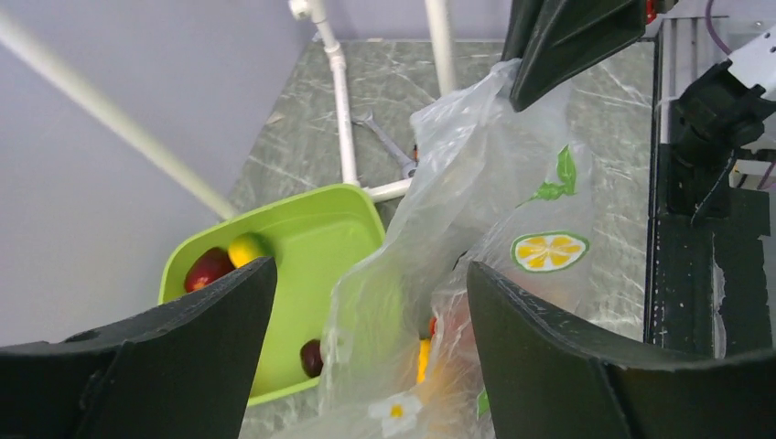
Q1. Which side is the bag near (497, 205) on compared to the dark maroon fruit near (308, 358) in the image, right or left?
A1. right

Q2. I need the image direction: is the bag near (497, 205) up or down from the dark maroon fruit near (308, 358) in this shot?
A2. up

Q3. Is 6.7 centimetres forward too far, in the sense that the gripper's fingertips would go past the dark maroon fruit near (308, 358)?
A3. no

